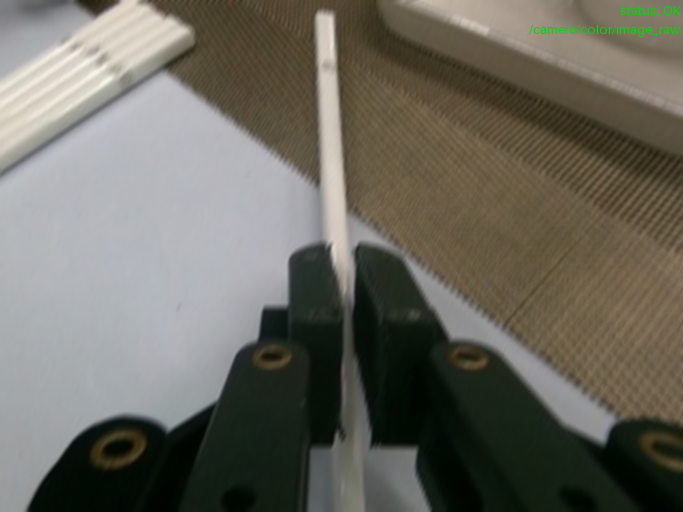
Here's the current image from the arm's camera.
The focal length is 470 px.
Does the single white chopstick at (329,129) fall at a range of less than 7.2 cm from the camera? no
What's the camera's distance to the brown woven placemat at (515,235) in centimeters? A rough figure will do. 13
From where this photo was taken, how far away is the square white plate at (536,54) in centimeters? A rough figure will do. 14
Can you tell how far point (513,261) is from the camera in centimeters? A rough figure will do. 13
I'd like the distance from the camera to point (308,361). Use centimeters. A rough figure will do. 7
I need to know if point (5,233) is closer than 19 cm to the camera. yes
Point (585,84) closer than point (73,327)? no
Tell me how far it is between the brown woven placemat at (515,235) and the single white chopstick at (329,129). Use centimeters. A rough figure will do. 6
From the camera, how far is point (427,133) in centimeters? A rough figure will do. 15
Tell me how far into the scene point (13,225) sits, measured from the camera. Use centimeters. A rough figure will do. 13
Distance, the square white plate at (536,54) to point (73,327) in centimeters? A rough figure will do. 15
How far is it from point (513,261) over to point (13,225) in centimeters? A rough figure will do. 14
